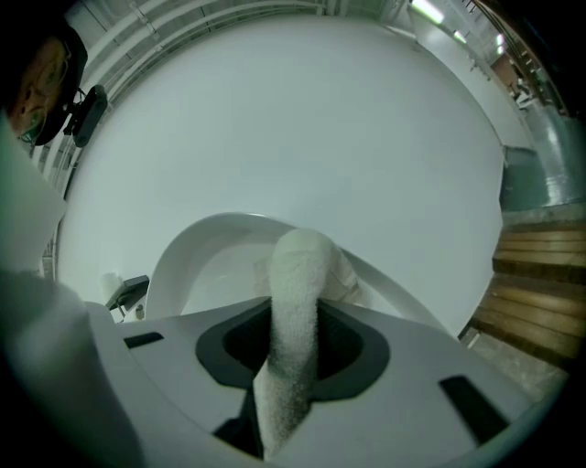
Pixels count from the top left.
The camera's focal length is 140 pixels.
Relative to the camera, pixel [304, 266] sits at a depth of 4.0 inches.
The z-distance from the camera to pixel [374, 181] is 11.3 inches.
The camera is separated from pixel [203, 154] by 12.4 inches.
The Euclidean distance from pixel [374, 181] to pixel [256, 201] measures 10.7 inches.
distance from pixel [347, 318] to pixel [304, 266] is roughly 1.8 inches
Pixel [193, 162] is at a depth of 12.4 inches.
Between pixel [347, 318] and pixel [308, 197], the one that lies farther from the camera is pixel [308, 197].
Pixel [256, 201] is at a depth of 11.5 inches.
